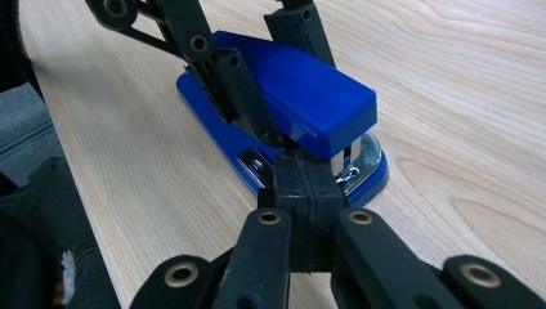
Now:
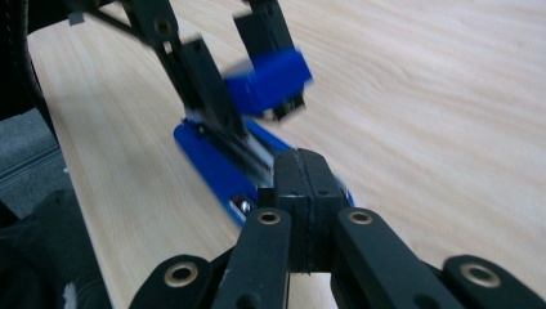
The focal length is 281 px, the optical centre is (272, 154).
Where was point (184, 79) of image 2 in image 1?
moved
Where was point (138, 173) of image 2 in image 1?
[132, 129]
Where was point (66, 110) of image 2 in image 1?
[51, 65]
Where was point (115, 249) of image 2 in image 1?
[108, 210]
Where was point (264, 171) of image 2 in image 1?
hidden
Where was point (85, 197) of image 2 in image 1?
[74, 157]
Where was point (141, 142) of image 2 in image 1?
[134, 96]
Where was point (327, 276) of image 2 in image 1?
hidden
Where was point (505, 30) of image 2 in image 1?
out of view
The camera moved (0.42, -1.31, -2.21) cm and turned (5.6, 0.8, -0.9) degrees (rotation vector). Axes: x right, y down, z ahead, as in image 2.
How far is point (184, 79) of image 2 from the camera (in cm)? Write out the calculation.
Same point in image 1: it moved, so can't triangulate
Depth ≈ 10.2 cm
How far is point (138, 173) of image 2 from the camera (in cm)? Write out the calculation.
Same point in image 1: (132, 129)
Lens distortion: small
Corrected for the turn = (132, 129) rotated by (-5.6, -0.8, 0.9) degrees = (128, 154)
Disparity in y = 154 − 173 = -19 px
Pixels from centre = 154 − 154 = 0 px
Depth = (focal length × move down − pixels from centre × move ahead) / disparity = (281 × (-1.31) − 0 × (-2.21)) / (-19) = (-368.11 − 0) / (-19) = -368.11 / (-19) = 19.4 cm
